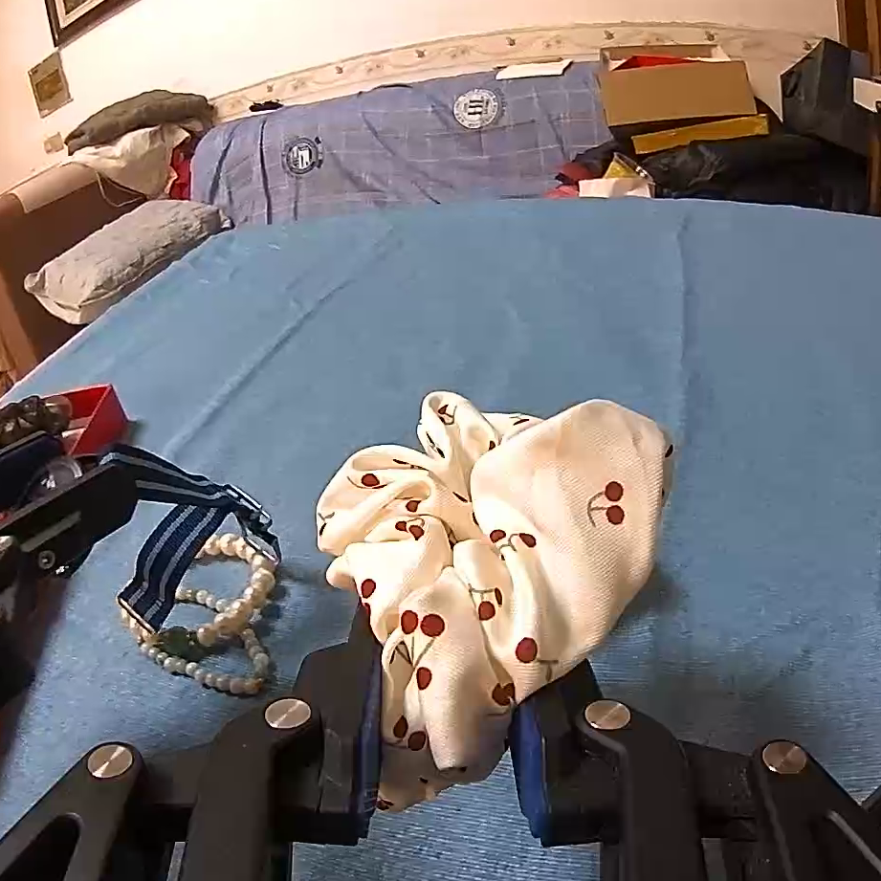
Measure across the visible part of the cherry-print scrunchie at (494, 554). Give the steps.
True size ≈ 5.1 cm
Edges: (367, 612), (655, 544)
Size in pixels = √((655 - 367)² + (612 - 544)²) = 296 px
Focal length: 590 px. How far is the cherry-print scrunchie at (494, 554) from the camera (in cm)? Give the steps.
Depth = focal length × true size / size in pixels = 590 × 5.1 / 296 = 10.2 cm
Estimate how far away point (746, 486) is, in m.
0.23
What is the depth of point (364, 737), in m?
0.07
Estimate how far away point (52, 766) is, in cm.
17.3
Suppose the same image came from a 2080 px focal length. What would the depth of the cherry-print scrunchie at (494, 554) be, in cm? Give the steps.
Depth = focal length × true size / size in pixels = 2080 × 5.1 / 296 = 35.8 cm
